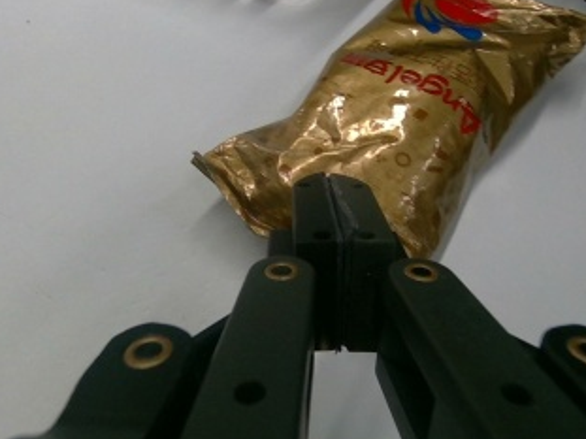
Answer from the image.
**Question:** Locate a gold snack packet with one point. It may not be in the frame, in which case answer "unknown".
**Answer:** (390, 115)

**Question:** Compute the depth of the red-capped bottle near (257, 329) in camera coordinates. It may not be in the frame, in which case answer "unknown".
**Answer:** unknown

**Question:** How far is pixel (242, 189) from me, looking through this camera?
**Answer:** Approx. 0.143 metres

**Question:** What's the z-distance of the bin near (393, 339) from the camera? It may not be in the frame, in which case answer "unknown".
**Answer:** unknown

